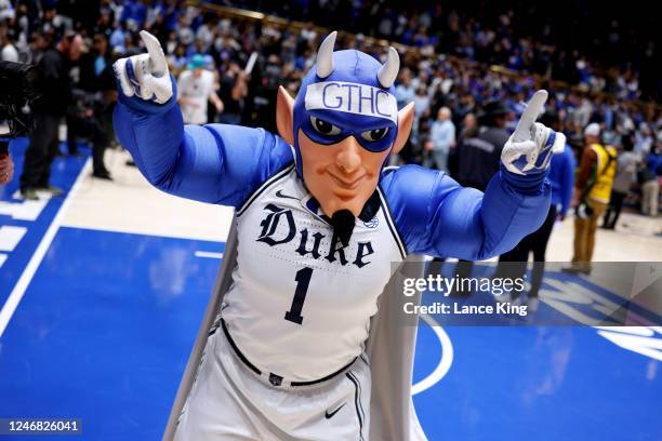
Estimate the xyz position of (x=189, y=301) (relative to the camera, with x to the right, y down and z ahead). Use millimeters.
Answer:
(-1215, 694, 6000)

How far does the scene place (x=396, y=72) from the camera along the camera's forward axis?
2.38 meters

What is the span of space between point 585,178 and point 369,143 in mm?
6863

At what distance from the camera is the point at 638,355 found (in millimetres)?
6246

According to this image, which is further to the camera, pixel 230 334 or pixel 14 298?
pixel 14 298

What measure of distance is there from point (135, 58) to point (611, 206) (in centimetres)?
1233

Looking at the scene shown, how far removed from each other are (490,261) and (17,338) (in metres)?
5.36

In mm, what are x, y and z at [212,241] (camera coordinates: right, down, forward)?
(-1341, 239, 7891)

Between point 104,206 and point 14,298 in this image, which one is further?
point 104,206

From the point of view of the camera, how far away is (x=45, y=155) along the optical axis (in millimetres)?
8289

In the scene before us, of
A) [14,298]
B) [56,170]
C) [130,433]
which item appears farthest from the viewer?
[56,170]

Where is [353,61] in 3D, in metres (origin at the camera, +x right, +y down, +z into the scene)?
(0.08, -0.57, 2.49)

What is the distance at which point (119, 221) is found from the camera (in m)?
8.02

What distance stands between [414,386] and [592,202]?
4783mm

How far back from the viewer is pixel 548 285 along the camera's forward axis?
7.63 meters

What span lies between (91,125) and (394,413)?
34.2 ft

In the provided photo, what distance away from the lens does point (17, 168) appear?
962cm

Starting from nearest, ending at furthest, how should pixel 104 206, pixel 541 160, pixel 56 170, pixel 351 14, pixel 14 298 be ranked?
1. pixel 541 160
2. pixel 14 298
3. pixel 104 206
4. pixel 56 170
5. pixel 351 14

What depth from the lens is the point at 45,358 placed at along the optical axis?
4.56 metres

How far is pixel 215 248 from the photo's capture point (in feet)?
25.2

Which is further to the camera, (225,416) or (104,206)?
(104,206)

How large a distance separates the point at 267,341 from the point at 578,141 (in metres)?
14.2

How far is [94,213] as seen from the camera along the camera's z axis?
320 inches
